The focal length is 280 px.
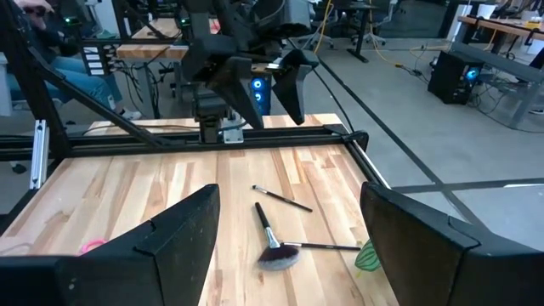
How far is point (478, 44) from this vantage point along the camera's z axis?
11.164 feet

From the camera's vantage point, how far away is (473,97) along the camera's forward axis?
3188 millimetres

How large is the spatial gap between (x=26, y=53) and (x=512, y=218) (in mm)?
2408

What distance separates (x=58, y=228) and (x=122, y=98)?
1745mm

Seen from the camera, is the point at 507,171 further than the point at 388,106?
No

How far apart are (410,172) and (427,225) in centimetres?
226.3

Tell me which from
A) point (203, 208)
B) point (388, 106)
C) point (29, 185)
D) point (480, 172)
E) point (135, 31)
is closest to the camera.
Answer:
point (203, 208)

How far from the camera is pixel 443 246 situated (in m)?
0.069

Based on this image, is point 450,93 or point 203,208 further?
point 450,93

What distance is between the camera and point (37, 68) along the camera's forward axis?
55.5 centimetres

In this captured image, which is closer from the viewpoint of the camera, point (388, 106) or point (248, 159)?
point (248, 159)

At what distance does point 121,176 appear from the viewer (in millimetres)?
627

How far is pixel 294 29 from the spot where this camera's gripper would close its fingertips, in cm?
25.1

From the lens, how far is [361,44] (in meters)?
4.731

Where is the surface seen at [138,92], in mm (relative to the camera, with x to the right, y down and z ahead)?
(-835, -372, 1739)

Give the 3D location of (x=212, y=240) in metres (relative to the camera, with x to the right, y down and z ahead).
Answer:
(-0.020, 0.032, 0.098)

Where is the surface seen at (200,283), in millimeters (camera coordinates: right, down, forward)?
(-22, 42, 88)

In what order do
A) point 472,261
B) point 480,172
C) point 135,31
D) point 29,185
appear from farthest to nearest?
point 480,172, point 135,31, point 29,185, point 472,261

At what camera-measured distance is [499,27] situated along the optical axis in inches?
99.09

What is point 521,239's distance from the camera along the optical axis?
1.599 meters

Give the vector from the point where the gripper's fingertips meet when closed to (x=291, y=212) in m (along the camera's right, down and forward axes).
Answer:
(0.032, 0.103, 0.448)

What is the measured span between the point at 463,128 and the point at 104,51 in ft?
10.118

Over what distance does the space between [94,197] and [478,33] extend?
428.9 centimetres

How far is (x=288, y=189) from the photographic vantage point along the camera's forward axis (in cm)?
60.9

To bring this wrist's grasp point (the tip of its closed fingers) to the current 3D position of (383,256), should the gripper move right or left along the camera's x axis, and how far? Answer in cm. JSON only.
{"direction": "right", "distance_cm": 3.0}

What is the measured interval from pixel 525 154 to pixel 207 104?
290.0cm

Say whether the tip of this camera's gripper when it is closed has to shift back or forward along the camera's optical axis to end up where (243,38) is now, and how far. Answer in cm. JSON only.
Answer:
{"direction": "forward", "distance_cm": 20.8}
